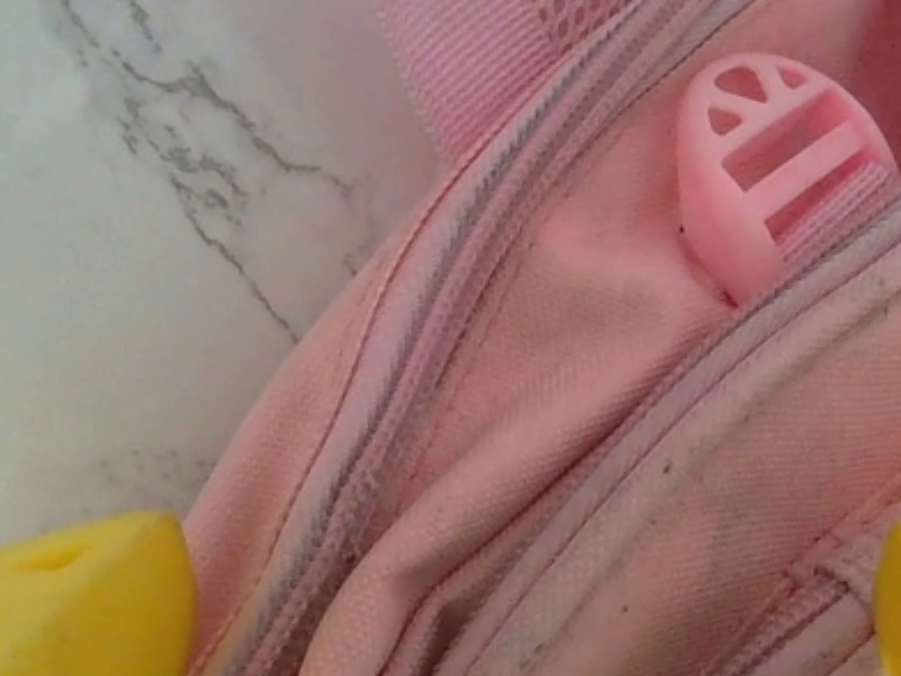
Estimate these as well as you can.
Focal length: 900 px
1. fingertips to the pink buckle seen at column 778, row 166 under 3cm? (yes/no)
no
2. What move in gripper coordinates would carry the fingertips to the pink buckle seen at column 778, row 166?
right 3.0cm; up 3.0cm; forward 3.8cm
